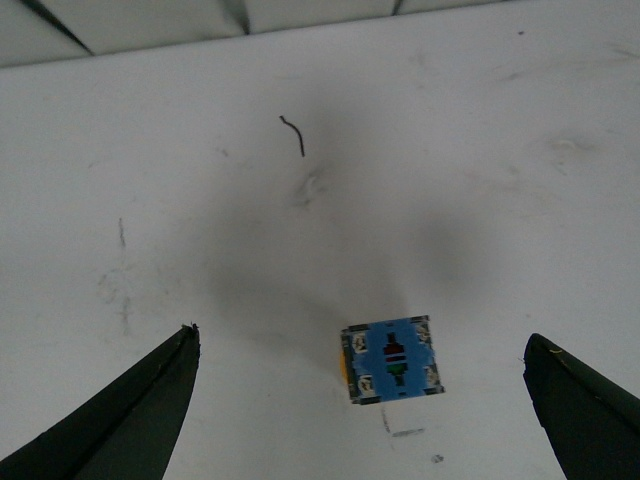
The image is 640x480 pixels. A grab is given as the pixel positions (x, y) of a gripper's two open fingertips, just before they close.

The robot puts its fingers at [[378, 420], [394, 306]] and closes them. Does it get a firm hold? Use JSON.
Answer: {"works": true}

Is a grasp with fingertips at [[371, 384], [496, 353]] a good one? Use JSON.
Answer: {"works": false, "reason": "finger_hits_object"}

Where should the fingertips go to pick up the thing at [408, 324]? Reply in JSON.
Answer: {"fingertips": [[317, 370], [445, 351]]}

